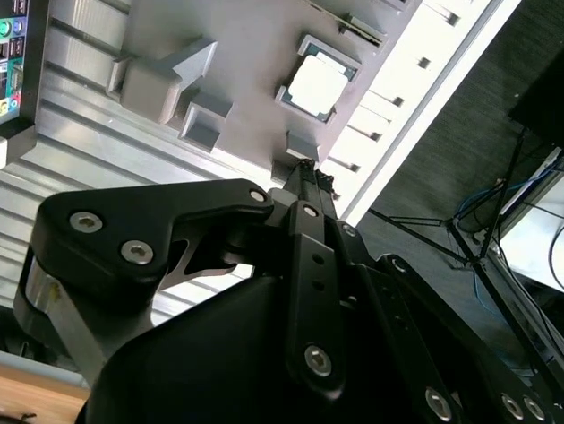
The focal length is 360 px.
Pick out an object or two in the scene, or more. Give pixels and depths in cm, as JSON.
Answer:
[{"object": "cpu", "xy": [317, 87], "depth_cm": 31.6}]

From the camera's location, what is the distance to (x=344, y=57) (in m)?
0.305

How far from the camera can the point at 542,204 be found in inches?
47.25

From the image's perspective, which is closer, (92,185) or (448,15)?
(448,15)

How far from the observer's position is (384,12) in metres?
0.296

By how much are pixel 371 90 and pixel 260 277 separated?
0.296 metres

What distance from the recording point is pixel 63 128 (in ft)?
1.200

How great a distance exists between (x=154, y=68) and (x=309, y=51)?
153 millimetres

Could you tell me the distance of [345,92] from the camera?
333 millimetres

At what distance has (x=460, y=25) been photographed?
306mm

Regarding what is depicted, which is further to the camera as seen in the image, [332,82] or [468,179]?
[468,179]

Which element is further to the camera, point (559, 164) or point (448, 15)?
point (559, 164)

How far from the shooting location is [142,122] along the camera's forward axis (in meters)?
0.360

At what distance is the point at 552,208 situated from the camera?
1.206 meters

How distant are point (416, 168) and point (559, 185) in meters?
0.449

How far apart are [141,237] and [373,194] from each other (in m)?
0.348

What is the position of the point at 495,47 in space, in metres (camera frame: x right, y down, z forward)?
(0.649, -0.501, 1.065)

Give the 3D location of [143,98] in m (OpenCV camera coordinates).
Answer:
(-0.079, -0.065, 0.202)
